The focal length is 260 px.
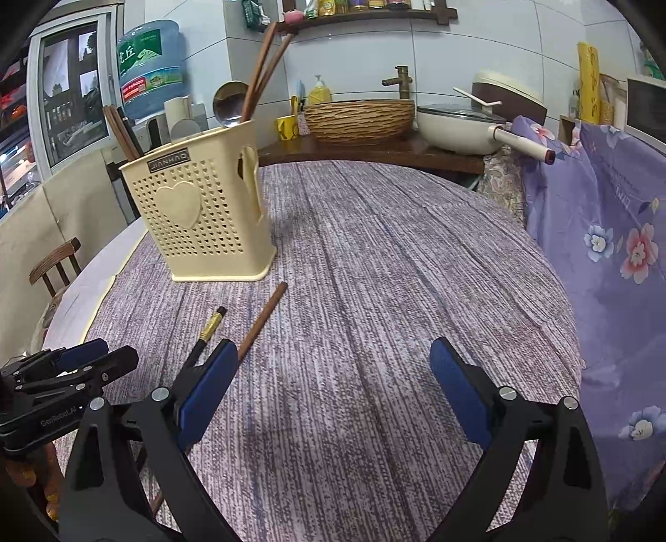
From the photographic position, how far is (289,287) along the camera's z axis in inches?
9.78

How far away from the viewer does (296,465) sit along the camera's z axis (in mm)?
120

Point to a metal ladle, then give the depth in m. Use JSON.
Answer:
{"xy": [228, 104], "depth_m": 0.192}

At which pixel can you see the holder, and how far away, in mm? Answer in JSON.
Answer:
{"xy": [207, 209], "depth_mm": 209}

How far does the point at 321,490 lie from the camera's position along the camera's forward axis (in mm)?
106

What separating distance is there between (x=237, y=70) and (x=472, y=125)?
2.620 ft

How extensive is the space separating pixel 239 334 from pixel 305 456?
0.118m

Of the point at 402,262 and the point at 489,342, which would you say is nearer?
the point at 489,342

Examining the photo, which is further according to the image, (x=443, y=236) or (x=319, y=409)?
(x=443, y=236)

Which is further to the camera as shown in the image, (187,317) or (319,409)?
(187,317)

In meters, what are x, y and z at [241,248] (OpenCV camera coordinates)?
(-0.090, -0.020, 0.238)

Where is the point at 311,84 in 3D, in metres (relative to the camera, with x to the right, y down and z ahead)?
(-0.100, -0.840, 0.948)

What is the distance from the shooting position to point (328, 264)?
270mm

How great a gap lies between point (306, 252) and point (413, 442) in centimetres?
22.1

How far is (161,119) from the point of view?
581 millimetres

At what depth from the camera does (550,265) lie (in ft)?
0.753

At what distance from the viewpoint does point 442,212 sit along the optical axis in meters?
0.341

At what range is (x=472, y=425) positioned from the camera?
0.066m

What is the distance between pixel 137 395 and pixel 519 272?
15.57 inches
